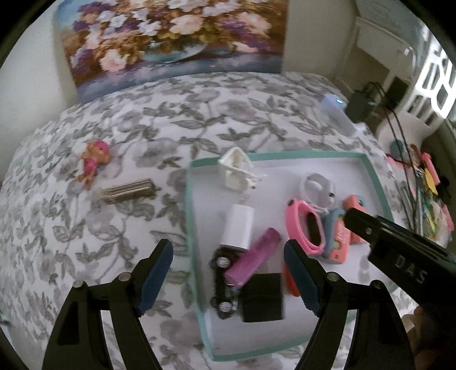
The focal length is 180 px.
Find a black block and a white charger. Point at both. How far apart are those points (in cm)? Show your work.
Black block: at (264, 297), depth ~ 14.8 cm
White charger: at (238, 228), depth ~ 16.4 cm
Difference in the image plane ~ 7.4 cm
Depth difference = 16.4 - 14.8 = 1.6 cm
Straight-line distance = sqrt(difference in the image plane**2 + depth difference**2) = sqrt(7.4**2 + 1.6**2) = 7.6 cm
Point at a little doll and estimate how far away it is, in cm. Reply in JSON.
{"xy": [94, 162], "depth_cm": 21.8}
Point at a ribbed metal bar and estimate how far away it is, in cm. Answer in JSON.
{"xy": [128, 189], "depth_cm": 20.7}
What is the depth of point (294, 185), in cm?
23.3
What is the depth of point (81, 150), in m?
0.263
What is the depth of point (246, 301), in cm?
14.7
